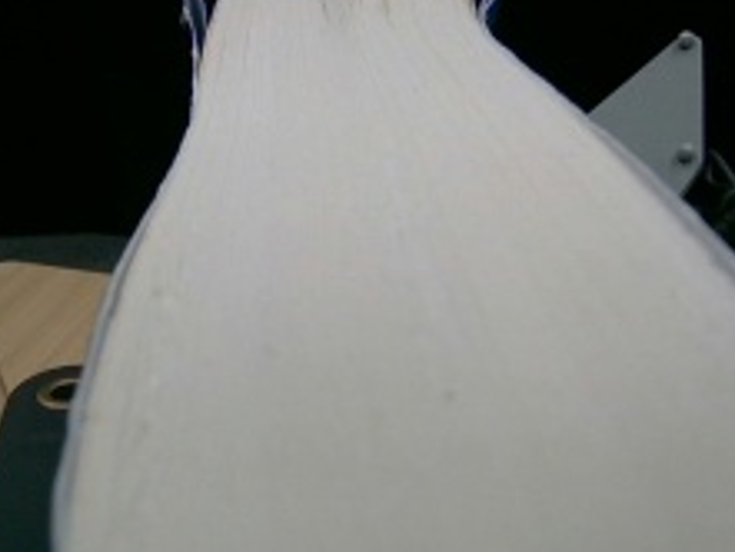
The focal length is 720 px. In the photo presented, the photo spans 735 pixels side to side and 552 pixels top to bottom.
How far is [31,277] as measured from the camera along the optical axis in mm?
624

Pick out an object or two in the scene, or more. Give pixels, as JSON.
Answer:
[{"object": "page block", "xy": [447, 397]}]

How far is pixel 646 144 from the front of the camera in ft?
0.848

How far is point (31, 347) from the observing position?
21.13 inches

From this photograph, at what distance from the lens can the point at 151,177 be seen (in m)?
1.382

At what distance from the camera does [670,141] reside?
9.97 inches

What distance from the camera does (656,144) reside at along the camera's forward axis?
0.256 metres

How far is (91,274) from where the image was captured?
2.054 feet
